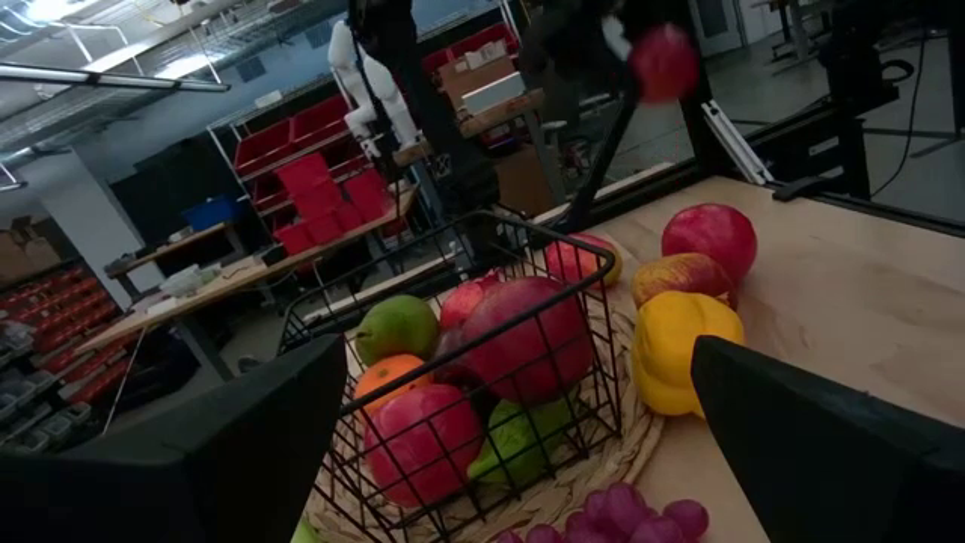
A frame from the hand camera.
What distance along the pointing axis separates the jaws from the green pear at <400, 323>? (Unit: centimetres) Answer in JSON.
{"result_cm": 30.6}
